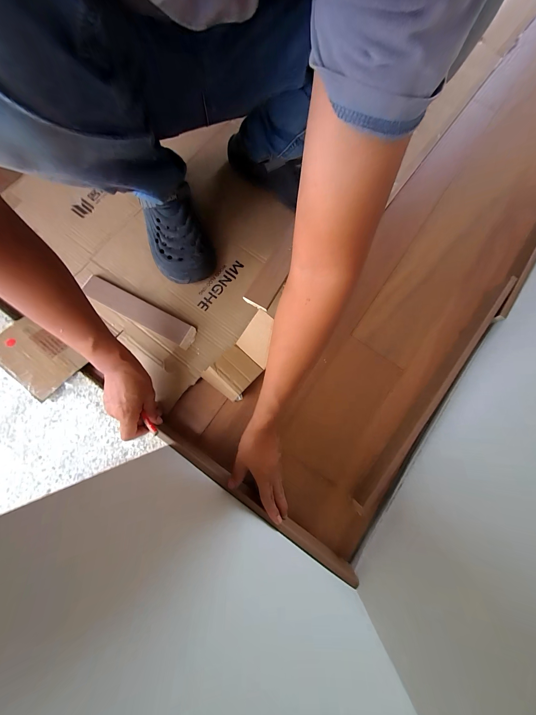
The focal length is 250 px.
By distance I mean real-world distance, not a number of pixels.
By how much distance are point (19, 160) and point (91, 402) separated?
0.409 m

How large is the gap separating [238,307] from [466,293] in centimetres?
51.4

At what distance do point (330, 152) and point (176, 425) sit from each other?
474 mm

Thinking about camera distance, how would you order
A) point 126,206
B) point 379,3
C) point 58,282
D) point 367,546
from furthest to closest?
point 126,206, point 367,546, point 58,282, point 379,3

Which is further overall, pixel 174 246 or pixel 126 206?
pixel 126 206

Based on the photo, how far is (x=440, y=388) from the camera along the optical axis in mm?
492

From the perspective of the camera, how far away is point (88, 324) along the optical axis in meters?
0.382

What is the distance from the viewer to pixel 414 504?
1.432 feet

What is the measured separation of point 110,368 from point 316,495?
436mm

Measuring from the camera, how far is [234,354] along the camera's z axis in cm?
52.0

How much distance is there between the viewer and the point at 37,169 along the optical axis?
20.8 centimetres

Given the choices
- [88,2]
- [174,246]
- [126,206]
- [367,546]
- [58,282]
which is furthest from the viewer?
[126,206]

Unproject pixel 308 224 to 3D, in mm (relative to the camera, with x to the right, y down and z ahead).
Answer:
(41, -135, 256)

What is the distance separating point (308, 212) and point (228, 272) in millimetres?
346

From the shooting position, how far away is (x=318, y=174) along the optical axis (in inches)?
8.47

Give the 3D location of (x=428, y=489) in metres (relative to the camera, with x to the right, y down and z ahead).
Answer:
(0.272, 0.225, 0.437)

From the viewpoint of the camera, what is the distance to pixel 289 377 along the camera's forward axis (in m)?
0.355

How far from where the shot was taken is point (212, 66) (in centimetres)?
32.4

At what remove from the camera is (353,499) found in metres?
0.482

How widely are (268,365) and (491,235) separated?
0.657 meters

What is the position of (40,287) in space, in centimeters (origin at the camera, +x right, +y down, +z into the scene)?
(-30.0, -9.2, 33.4)

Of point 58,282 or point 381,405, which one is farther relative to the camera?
point 381,405

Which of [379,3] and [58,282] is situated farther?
[58,282]
